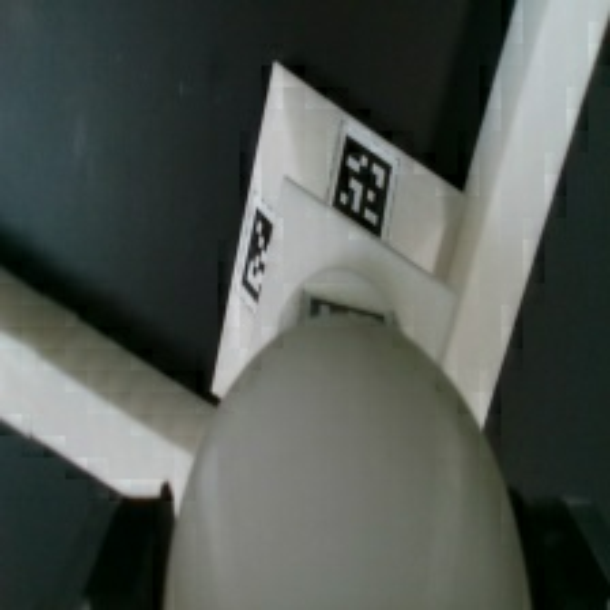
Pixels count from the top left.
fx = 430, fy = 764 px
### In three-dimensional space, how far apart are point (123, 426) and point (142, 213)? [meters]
0.053 m

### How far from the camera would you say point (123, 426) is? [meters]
0.180 m

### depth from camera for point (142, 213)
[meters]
0.193 m

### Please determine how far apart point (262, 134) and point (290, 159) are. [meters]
0.014 m

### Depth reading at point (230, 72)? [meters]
0.182 m

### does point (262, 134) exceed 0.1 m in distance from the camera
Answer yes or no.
yes

